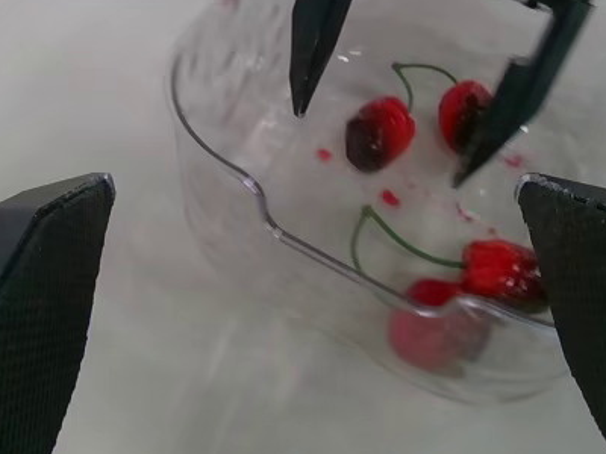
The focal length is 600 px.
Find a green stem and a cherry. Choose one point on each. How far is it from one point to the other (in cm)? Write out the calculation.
Green stem: at (368, 215), depth ~ 23.5 cm
Cherry: at (381, 132), depth ~ 23.5 cm
Difference across the image ~ 3.3 cm
Depth difference = 23.5 - 23.5 = 0.0 cm
Straight-line distance = sqrt(difference across the image**2 + depth difference**2) = sqrt(3.3**2 + 0.0**2) = 3.3 cm
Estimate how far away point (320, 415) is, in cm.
18.9
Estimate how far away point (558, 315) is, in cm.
8.8
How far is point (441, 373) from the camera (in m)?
0.195
